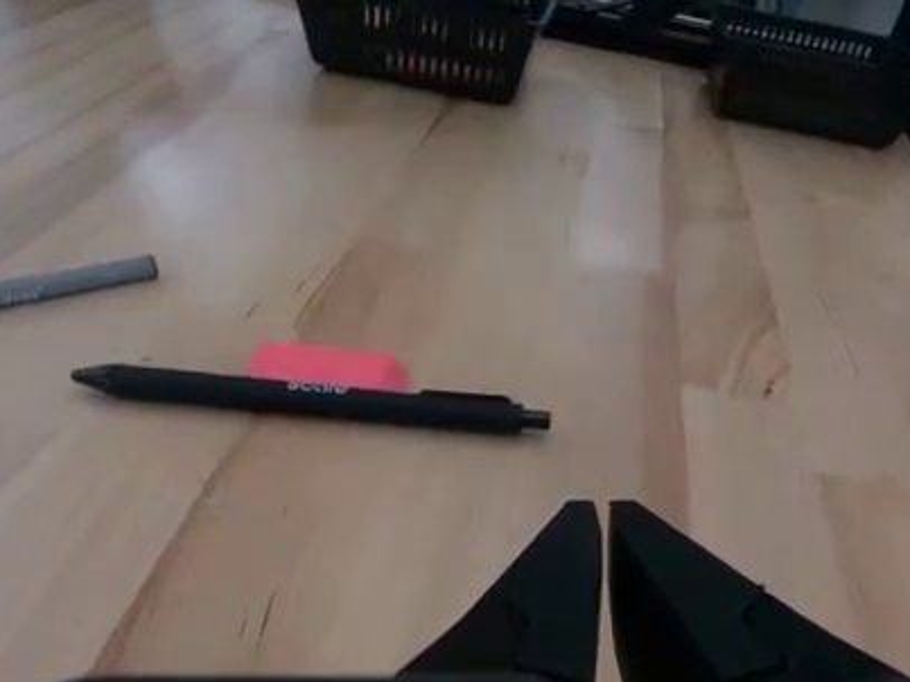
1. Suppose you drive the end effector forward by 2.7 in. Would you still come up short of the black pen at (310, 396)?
Yes.
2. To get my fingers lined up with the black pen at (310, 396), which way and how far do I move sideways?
8.3 cm to the left.
